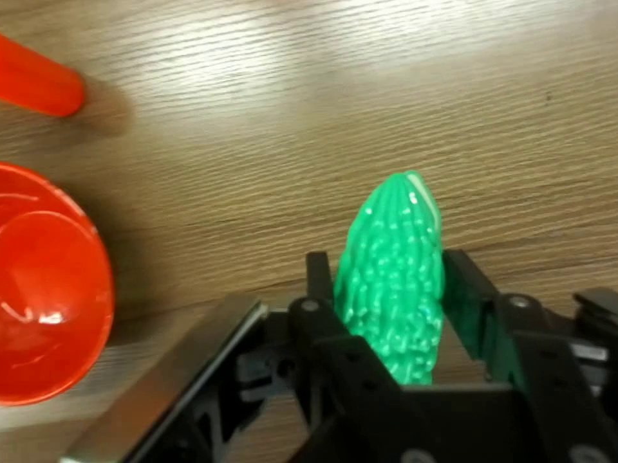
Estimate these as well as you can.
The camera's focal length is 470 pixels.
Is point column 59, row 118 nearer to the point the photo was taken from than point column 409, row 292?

no

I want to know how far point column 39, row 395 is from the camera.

Approximately 30.1 cm.

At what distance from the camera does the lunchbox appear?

I'd need a view that shows the lunchbox, and this one doesn't.

